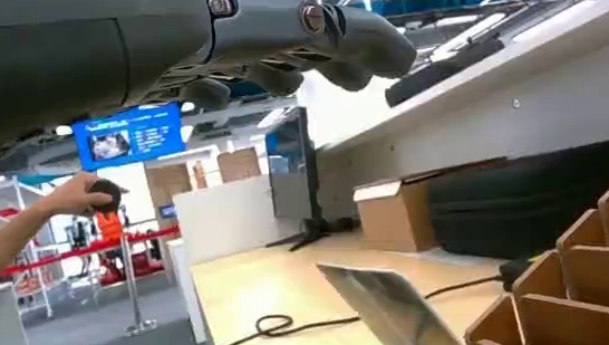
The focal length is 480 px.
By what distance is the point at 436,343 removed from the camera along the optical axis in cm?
9.4

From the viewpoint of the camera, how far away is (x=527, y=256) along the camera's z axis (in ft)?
1.721

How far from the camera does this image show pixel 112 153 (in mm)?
4913

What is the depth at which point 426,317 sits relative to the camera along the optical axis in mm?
91

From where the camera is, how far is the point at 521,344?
161 millimetres
